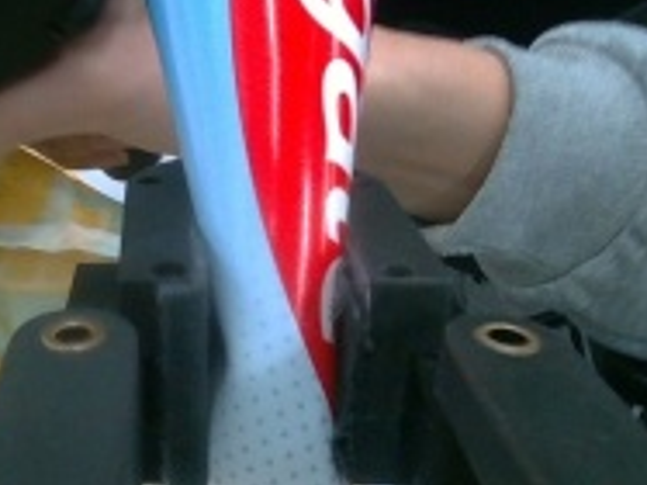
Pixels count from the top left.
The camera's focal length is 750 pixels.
1. What's the distance to pixel column 472, row 413 from the camera position?
(A) 46 mm
(B) 28 mm
(C) 17 mm
(D) 75 mm
D
2. Which object lies further away from the lens, pixel column 441, row 427 or pixel column 122, row 465?
(A) pixel column 441, row 427
(B) pixel column 122, row 465
A
3. The tube at column 278, row 230 is further than pixel column 50, row 375 by how much?
(A) 47 mm
(B) 87 mm
(C) 26 mm
(D) 14 mm
C
4. Find out if pixel column 337, row 116 is farther than 40 mm from the camera
(A) Yes
(B) No
A
